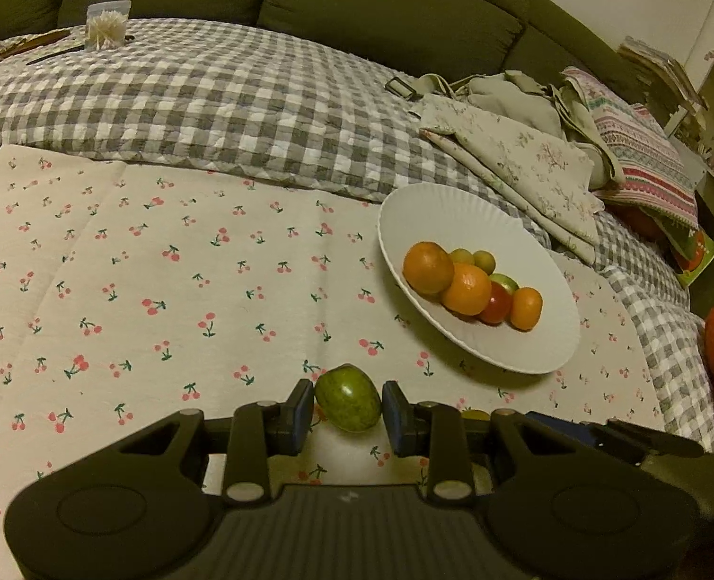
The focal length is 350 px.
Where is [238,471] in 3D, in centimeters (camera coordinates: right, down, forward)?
(-2.5, 3.9, 6.6)

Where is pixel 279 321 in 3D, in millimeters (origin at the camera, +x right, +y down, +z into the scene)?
(-51, 21, 230)

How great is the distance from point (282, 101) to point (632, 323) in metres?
0.493

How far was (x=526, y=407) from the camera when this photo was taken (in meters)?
0.255

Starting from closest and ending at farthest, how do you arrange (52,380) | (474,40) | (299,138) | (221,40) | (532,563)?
(532,563), (52,380), (299,138), (221,40), (474,40)

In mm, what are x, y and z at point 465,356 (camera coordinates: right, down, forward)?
(87, 53, 269)

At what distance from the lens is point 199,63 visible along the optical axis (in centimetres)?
31.1

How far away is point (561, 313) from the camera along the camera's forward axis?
0.985ft

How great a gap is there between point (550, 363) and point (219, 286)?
25.6 centimetres

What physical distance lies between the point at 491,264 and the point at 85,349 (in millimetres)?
335

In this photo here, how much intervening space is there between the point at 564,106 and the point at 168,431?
0.822 metres

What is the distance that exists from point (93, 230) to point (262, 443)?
0.249 meters

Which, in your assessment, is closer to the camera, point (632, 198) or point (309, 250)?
point (309, 250)

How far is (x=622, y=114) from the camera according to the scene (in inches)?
19.61

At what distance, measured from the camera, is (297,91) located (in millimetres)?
336

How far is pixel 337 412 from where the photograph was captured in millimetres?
148

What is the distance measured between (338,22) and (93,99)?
57.4 centimetres

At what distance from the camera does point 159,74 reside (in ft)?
0.912

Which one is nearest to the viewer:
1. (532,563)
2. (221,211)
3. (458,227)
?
(532,563)

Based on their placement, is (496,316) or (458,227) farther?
(458,227)

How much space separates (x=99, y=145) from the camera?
0.848ft

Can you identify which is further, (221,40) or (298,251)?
(221,40)

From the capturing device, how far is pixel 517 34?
64.1cm
